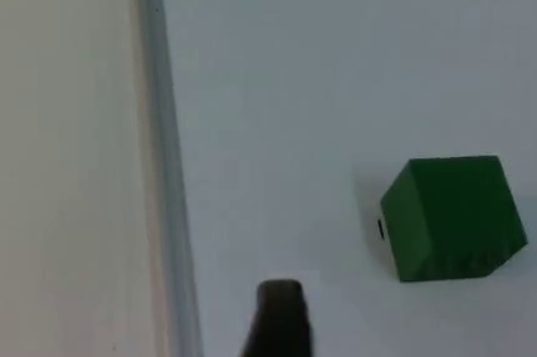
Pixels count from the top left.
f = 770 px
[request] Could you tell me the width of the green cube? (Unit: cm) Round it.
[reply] 7 centimetres.
